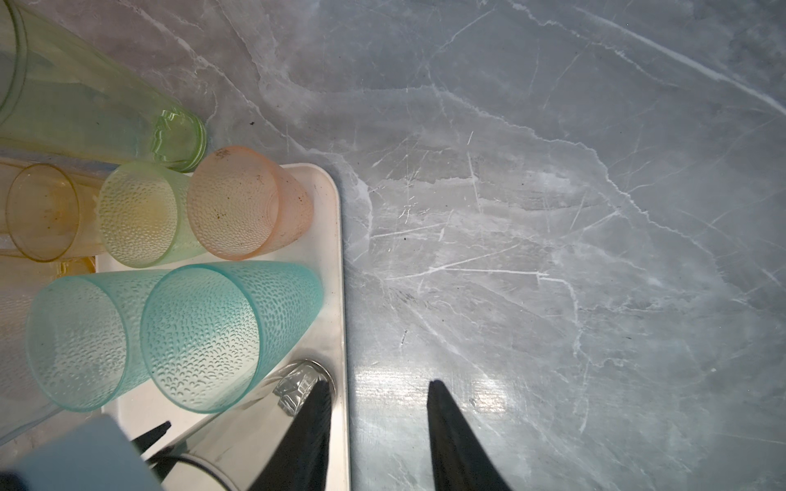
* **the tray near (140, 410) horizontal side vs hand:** left
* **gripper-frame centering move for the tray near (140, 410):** 26.1 cm to the left and 20.4 cm down
